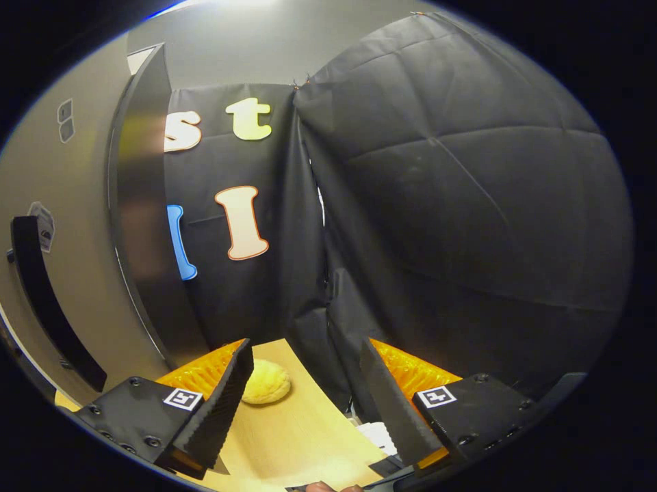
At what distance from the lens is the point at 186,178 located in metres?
0.640

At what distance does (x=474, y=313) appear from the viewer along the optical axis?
1.411 feet

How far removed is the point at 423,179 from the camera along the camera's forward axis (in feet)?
1.522

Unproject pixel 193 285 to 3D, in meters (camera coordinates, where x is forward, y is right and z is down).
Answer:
(0.677, -0.491, 0.163)

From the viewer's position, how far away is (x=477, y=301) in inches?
16.43

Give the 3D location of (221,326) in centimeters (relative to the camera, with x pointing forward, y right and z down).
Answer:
(75.0, -42.5, 37.3)

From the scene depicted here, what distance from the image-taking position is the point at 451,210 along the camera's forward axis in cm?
42.6

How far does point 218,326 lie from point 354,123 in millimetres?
982

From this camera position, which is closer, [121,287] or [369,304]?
[121,287]

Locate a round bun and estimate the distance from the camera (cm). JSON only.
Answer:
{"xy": [267, 383], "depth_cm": 46.6}

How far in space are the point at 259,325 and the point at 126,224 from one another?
765mm

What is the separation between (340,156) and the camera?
701 millimetres

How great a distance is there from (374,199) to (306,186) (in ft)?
1.224

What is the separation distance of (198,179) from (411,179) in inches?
27.94

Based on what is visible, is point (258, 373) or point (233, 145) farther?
point (233, 145)

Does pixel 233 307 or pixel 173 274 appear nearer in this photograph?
pixel 173 274

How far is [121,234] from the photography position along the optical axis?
19.6 cm

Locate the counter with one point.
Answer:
(298, 430)

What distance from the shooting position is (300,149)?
878mm
